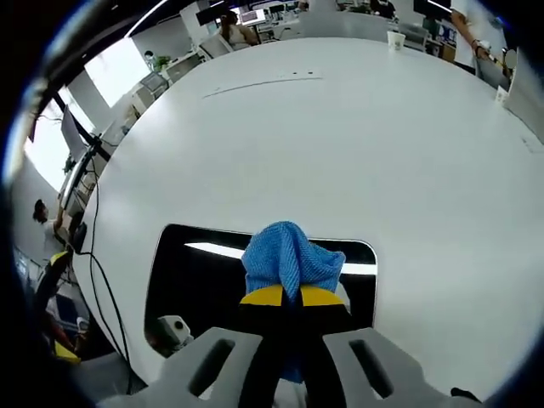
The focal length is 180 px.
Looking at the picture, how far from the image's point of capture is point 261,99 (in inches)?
11.50

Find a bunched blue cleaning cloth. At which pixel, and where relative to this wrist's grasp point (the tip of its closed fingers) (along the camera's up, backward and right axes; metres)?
(291, 255), offset (0.026, 0.020, -0.005)

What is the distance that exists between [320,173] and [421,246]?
0.127 metres

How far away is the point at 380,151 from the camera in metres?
0.182

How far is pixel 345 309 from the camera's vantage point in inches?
3.05

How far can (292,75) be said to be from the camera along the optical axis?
328 mm

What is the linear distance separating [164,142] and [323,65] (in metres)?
0.422

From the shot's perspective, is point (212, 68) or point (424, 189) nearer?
point (424, 189)

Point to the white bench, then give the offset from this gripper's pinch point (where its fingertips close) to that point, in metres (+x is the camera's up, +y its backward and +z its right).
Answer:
[340, 144], offset (0.130, -0.070, 0.059)

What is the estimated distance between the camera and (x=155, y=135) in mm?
347

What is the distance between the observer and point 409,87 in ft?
0.819

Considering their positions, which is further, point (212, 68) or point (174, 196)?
point (212, 68)

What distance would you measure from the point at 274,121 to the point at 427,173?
22.3 centimetres

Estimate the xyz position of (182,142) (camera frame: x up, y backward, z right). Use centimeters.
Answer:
(12.1, -28.3, -18.6)

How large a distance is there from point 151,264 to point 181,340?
102mm

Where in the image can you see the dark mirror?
(191,280)

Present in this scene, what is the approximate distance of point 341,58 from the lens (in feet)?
1.202

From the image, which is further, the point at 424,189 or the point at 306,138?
the point at 306,138

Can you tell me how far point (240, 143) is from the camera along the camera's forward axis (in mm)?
236

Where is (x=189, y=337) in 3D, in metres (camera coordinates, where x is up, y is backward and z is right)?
(-0.127, -0.123, -0.090)
